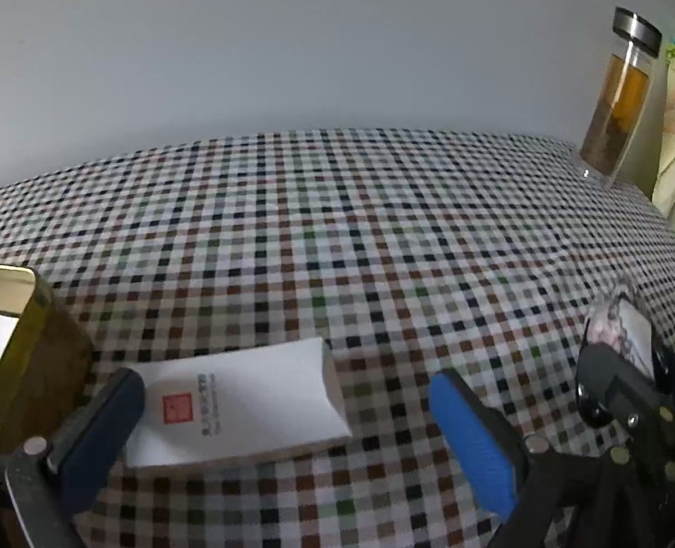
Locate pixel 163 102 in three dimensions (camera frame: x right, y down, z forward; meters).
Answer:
(-0.148, -0.154, 0.248)

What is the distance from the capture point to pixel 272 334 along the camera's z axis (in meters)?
0.151

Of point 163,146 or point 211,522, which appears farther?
point 163,146

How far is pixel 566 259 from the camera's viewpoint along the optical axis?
0.210 metres

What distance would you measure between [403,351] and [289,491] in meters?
0.078

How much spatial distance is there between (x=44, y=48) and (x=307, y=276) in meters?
0.303

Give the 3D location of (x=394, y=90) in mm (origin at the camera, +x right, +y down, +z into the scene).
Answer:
(59, -174, 293)

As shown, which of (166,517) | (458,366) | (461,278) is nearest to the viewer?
(166,517)

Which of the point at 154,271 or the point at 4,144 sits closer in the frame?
the point at 154,271

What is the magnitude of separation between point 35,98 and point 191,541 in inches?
14.24

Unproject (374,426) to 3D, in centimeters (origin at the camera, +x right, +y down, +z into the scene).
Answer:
(1.6, 6.0, 12.7)

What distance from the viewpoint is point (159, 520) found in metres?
0.089

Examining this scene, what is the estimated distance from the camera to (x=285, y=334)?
15.1 centimetres

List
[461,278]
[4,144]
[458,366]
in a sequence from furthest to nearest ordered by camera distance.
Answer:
[4,144] → [461,278] → [458,366]

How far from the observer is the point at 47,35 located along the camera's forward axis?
0.515ft

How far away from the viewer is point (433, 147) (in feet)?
0.952

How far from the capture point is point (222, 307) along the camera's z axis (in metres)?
0.157

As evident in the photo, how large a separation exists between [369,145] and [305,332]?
18.9 centimetres

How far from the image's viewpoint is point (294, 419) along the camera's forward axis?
10.2cm

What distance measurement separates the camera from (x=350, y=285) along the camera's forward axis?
174mm

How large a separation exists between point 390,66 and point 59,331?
0.319 metres

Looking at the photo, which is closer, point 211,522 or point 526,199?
point 211,522

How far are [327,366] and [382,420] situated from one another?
3.7 centimetres
